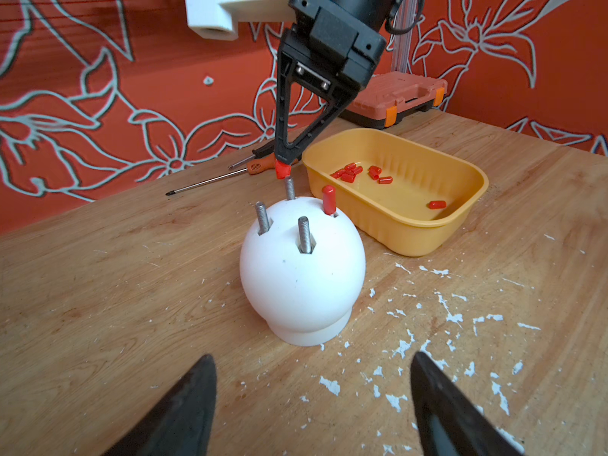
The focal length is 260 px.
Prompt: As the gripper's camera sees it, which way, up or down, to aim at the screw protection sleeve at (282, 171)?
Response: Up

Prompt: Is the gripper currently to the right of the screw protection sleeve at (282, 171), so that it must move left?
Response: Yes

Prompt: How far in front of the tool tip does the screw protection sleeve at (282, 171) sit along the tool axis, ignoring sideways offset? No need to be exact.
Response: 0.16 m

